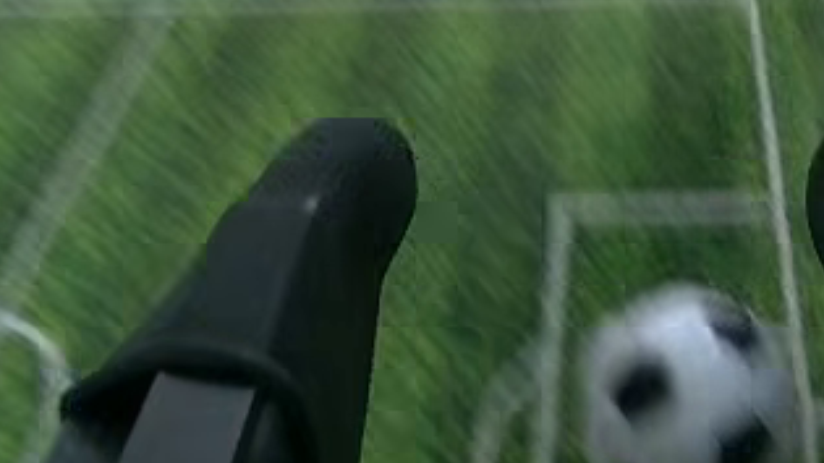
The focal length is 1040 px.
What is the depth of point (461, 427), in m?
0.120
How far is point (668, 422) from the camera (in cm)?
10.4
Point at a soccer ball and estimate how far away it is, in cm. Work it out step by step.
Position in the image: (689, 398)
Endpoints: (583, 415), (792, 406)
Size in pixels = sqrt((792 - 583)^2 + (415 - 406)^2) = 209 px
Actual size ≈ 2.2 cm
Depth = focal length * actual size / size in pixels = 1040 * 2.2 / 209 = 10.9 cm
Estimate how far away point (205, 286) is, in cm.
7.3
